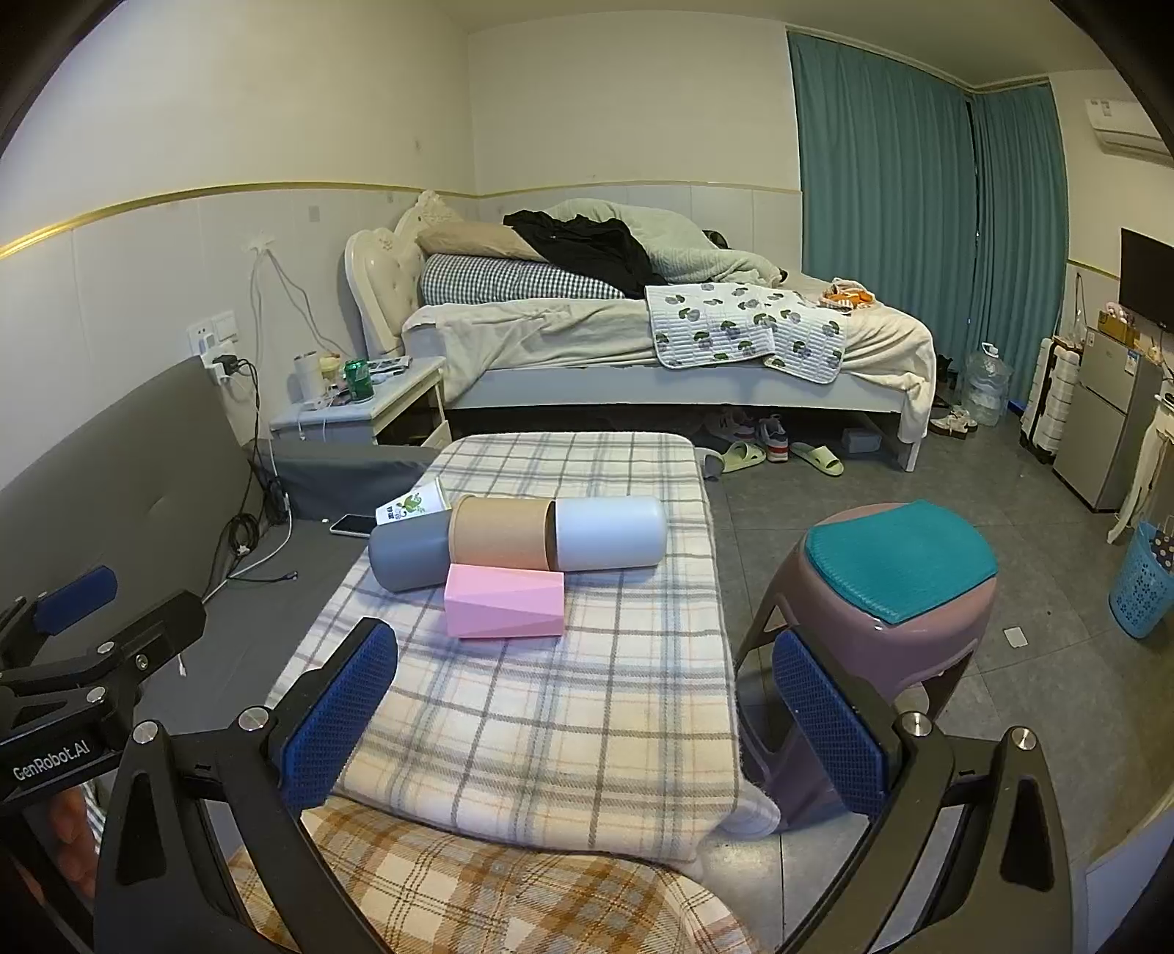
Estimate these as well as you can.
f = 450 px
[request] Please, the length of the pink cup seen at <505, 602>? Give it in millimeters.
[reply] 96 mm
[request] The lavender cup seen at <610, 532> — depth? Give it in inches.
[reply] 16.2 in
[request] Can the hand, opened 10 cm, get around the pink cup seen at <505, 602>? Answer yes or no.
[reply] yes
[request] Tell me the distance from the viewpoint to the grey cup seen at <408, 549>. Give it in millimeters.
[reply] 408 mm
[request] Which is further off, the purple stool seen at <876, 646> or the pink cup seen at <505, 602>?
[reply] the purple stool
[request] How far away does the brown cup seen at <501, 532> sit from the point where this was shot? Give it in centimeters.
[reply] 39.2 cm
